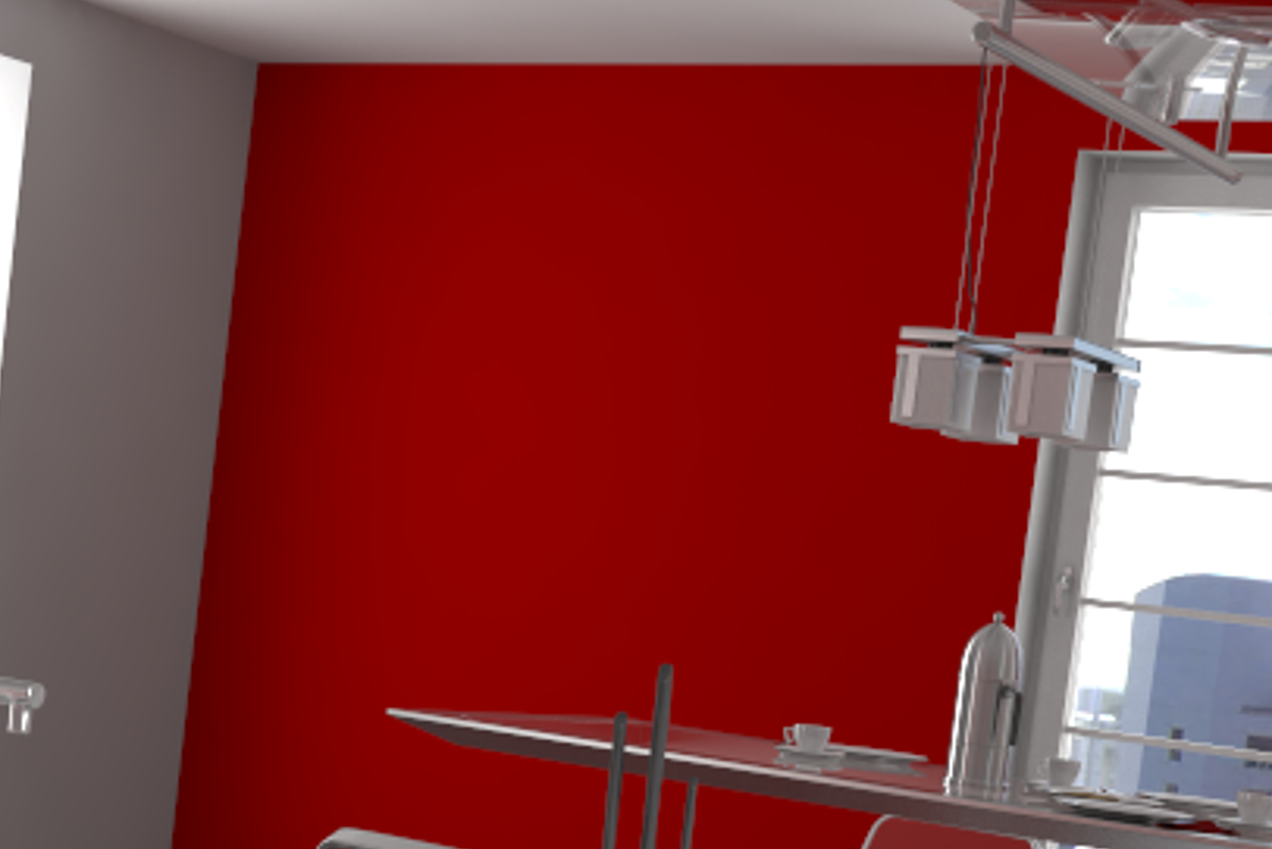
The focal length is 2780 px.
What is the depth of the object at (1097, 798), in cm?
446.5
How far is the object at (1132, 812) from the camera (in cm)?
420.4
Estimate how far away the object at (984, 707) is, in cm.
457.3
